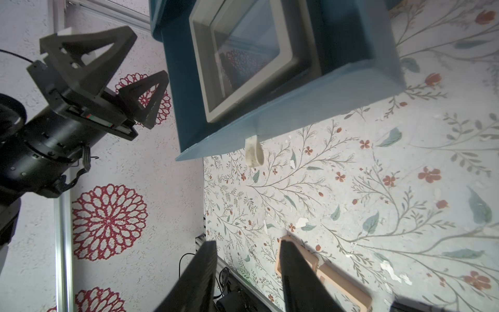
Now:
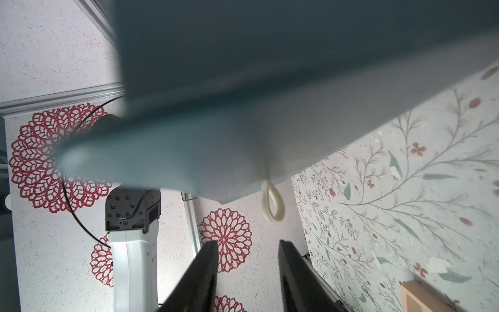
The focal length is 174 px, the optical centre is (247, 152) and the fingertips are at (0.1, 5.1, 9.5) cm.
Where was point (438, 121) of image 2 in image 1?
[322, 136]
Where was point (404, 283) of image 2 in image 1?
[280, 238]
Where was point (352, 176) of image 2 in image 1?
[263, 164]
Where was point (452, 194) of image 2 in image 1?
[318, 178]
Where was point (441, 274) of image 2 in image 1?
[302, 227]
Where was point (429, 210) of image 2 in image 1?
[305, 189]
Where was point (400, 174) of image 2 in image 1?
[295, 165]
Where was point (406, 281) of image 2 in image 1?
[281, 237]
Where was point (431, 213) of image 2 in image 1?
[306, 190]
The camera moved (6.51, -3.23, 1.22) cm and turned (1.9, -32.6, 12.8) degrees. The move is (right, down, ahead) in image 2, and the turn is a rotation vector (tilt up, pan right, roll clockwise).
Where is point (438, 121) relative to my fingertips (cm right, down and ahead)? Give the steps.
Match in image 1: (322, 136)
Lens distortion: small
With the camera's turn undone = (322, 136) rotated by (-1.9, 32.6, -12.8) degrees = (491, 92)
Disparity in x = 491 - 438 = 53 px
Pixels from centre = 491 - 247 = 244 px
Depth = (focal length * move right - pixels from centre * move ahead) / disparity = (174 * 6.51 - 244 * 1.22) / 53 = (1132.74 - 297.68) / 53 = 835.06 / 53 = 15.8 cm
Right of the camera ~ 17.4 cm
Down from the camera ~ -2.6 cm
Offset = (right, down, depth) - fingertips = (17.4, -2.6, 15.8) - (0.1, 5.1, 9.5) = (17.3, -7.7, 6.3) cm
Would closing now pinch that exact spot? no
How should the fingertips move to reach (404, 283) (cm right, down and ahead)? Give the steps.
Match in image 1: (280, 238)
Lens distortion: small
With the camera's turn undone = (280, 238) rotated by (-1.9, 32.6, -12.8) degrees = (445, 254)
Disparity in x = 445 - 404 = 41 px
Pixels from centre = 445 - 247 = 198 px
Depth = (focal length * move right - pixels from centre * move ahead) / disparity = (174 * 6.51 - 198 * 1.22) / 41 = (1132.74 - 241.56) / 41 = 891.18 / 41 = 21.7 cm
Right of the camera ~ 19.6 cm
Down from the camera ~ 15.2 cm
Offset = (right, down, depth) - fingertips = (19.6, 15.2, 21.7) - (0.1, 5.1, 9.5) = (19.5, 10.1, 12.2) cm
Would closing now pinch that exact spot? no
